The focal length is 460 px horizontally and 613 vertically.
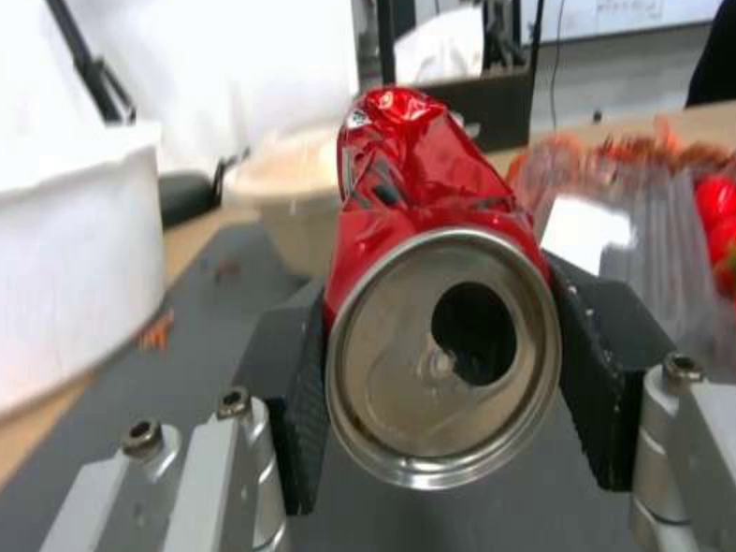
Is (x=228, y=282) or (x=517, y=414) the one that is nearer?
(x=517, y=414)

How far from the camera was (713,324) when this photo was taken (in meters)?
0.171

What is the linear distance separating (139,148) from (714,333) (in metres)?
0.301

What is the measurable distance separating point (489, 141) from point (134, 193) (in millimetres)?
445

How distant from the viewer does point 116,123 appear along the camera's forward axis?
0.523 meters

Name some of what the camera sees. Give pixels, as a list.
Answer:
- can (426, 196)

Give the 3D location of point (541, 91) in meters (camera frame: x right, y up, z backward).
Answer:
(1.016, 0.809, -2.580)

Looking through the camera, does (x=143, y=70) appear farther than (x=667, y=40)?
No

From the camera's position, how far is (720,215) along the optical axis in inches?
10.94

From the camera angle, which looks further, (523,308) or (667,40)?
(667,40)

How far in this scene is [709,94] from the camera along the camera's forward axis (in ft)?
5.235

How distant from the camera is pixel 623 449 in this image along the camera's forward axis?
0.081 meters

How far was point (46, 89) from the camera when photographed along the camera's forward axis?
0.650 m

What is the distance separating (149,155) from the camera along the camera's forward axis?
11.55 inches

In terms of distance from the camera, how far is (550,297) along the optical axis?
0.322 ft

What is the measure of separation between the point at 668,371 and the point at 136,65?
2.372 feet

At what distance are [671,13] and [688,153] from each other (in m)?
2.590

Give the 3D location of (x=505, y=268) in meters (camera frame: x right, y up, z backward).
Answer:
(0.031, 0.001, -0.100)
